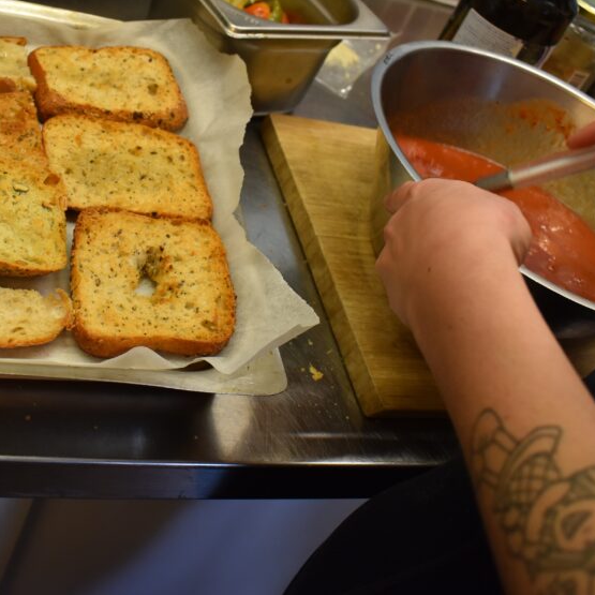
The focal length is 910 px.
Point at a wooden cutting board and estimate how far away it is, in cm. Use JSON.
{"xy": [344, 261], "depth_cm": 68.2}
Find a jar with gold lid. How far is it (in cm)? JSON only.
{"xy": [589, 39], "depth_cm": 88.4}
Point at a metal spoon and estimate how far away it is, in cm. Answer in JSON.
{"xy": [559, 164], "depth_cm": 59.3}
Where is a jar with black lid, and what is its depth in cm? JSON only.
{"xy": [518, 0], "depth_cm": 78.5}
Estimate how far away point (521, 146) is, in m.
0.79
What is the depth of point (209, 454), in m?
0.56
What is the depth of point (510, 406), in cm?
43.1
